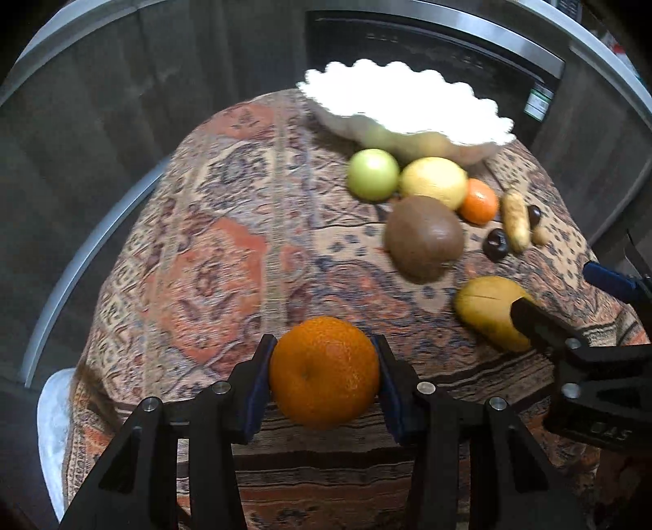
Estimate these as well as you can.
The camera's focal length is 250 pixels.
distance camera the point at (488, 255)
I need it in cm. Number only.

18.8

How far away does the point at (280, 476) sit from the point where this was shot, in cm? Number only.

11.4

camera distance: the point at (222, 246) less than the point at (388, 111)? Reply YES or NO.

YES

Which of the two, the point at (178, 165) or the point at (483, 95), is further from the camera?

point at (483, 95)

depth of the point at (417, 409)
I need it in cm. Number only.

6.8

